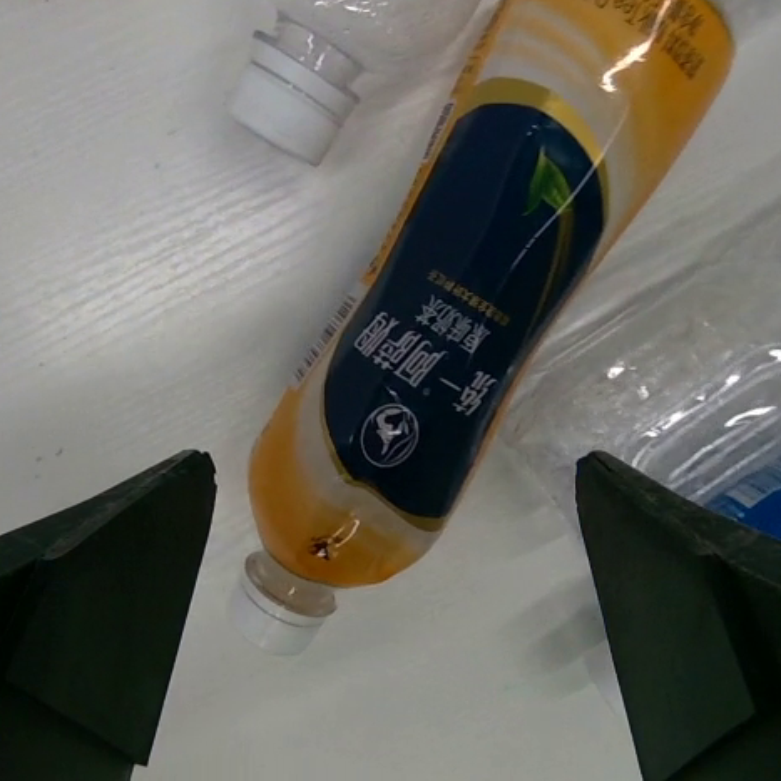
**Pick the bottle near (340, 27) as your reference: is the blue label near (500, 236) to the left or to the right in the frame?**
right

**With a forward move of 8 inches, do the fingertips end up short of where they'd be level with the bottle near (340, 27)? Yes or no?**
no

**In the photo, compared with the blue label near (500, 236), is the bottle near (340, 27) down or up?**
up

